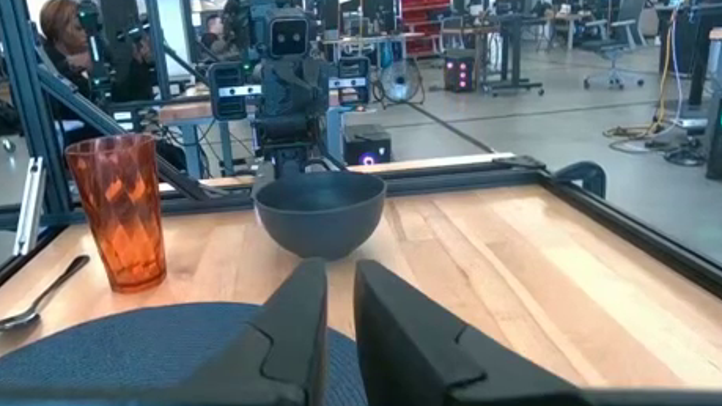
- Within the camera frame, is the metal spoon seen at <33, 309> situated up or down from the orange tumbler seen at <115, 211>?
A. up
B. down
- B
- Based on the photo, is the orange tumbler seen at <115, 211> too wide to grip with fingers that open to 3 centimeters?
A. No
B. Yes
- B
